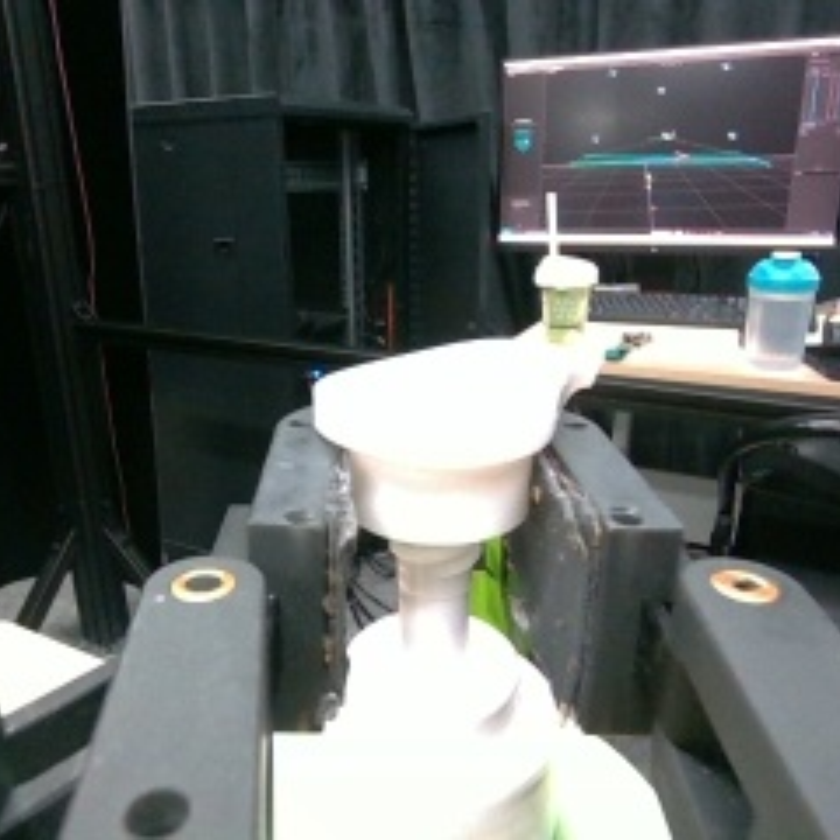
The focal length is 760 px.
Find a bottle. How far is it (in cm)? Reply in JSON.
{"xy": [782, 274], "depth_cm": 101.5}
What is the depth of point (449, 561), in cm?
9.0
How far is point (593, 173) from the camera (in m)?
1.44
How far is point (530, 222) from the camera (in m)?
1.51
